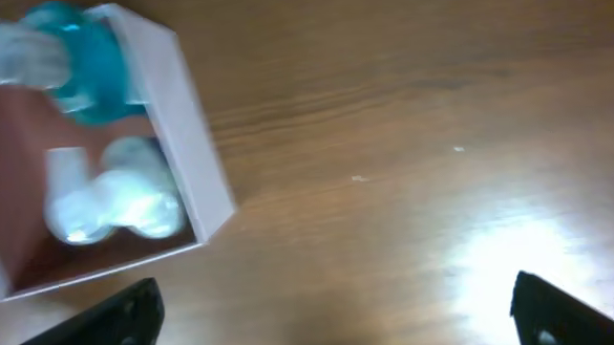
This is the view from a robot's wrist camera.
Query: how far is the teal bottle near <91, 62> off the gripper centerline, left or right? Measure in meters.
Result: It's 0.151 meters left.
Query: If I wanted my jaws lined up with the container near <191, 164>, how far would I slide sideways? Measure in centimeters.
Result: That's 11.5 centimeters left.
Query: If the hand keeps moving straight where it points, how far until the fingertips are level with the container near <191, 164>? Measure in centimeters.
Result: Approx. 19.5 centimeters.
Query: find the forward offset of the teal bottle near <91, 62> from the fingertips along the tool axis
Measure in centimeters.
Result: It's 15.4 centimeters.
